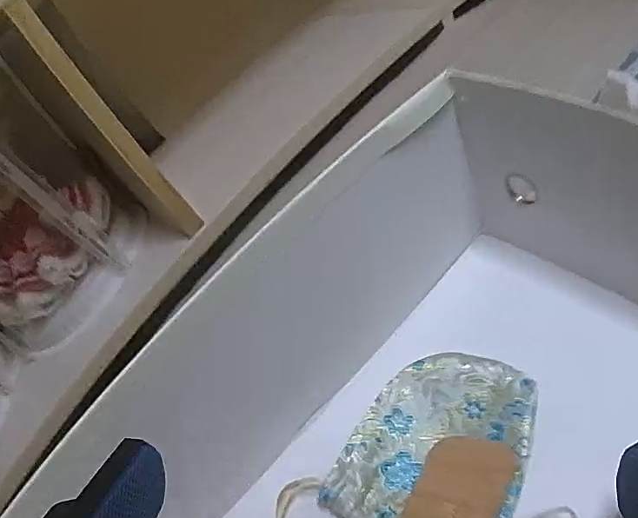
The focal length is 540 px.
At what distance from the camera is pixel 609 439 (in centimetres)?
20.4

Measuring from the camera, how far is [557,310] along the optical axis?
0.835ft

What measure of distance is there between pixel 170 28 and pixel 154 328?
397 mm

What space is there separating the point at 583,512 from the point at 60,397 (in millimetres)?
388

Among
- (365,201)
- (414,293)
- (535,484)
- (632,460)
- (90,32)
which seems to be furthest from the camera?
(90,32)

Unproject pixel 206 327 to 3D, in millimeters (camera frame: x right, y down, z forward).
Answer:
(-45, 26, 209)

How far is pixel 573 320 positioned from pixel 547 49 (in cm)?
31.0

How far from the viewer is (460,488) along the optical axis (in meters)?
0.216

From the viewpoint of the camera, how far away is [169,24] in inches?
24.43

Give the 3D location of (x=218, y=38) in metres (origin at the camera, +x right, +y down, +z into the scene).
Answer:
(-0.140, -0.293, 0.669)

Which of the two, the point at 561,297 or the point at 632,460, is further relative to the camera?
the point at 561,297

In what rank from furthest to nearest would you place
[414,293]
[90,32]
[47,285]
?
[90,32], [47,285], [414,293]

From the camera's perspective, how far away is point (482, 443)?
0.746ft

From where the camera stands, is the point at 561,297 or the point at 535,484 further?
the point at 561,297

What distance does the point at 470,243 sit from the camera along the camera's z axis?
0.300m

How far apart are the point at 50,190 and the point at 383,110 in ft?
0.997

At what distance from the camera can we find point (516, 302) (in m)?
0.272

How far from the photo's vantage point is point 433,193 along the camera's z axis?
265 millimetres

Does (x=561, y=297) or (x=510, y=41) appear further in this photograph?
(x=510, y=41)

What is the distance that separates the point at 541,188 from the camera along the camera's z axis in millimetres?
221

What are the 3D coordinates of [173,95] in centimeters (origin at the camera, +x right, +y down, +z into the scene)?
(-19.0, -20.9, 65.0)

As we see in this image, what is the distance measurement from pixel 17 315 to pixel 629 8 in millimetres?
653

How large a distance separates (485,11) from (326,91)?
0.213 metres
